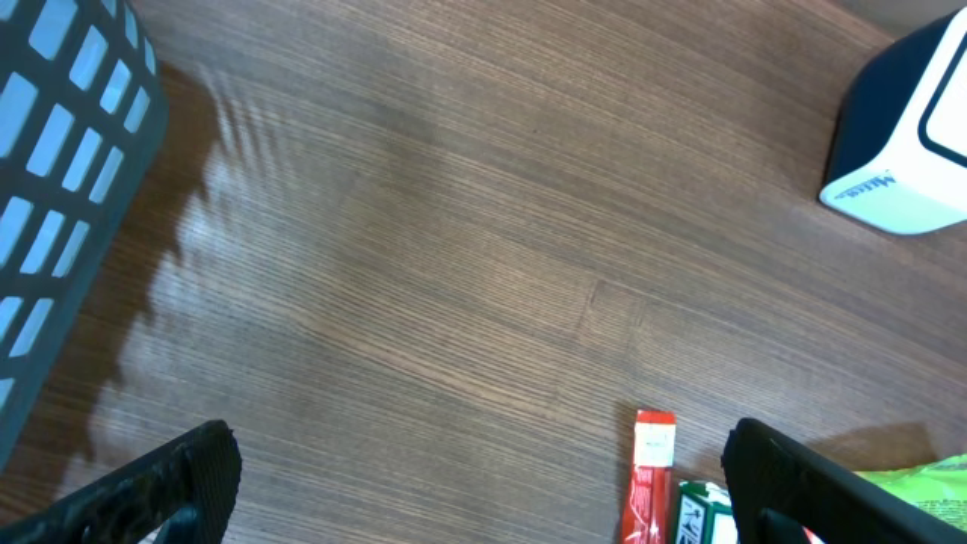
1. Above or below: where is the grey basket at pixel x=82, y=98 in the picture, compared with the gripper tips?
above
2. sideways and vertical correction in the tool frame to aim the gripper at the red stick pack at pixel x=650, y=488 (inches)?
4 inches to the right; 7 inches down
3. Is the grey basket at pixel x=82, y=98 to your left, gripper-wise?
yep
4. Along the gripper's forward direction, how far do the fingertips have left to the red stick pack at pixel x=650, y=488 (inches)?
6 inches
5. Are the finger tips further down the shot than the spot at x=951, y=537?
nope
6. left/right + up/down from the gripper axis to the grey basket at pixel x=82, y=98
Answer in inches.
6 inches to the left; 2 inches up
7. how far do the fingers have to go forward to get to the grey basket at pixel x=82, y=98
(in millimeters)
130 millimeters
